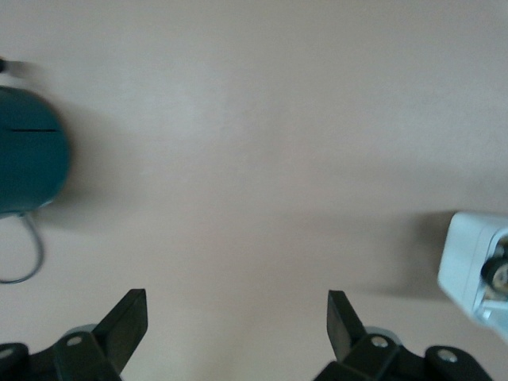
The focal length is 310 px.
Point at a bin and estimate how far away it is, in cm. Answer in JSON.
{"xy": [469, 258], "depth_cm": 45.3}
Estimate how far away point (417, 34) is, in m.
0.481
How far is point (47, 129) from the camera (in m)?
0.516
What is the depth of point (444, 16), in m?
0.472
